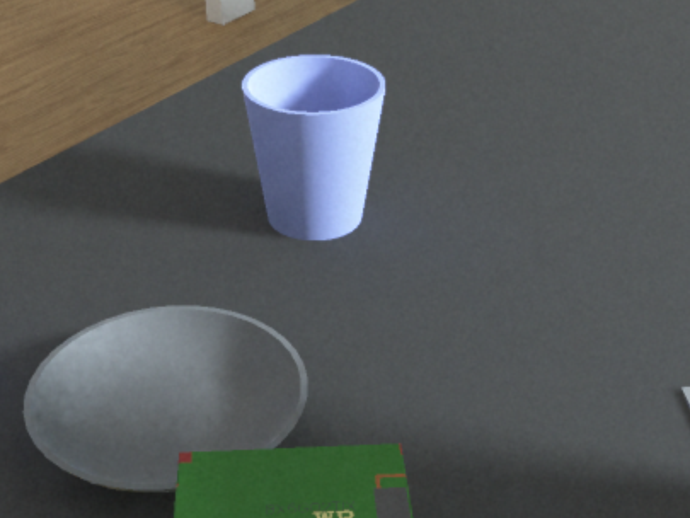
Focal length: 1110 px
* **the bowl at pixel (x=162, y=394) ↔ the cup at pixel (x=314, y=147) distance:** 0.155 meters
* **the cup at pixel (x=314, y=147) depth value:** 0.572 meters
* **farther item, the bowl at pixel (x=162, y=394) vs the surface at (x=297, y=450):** The bowl at pixel (x=162, y=394)
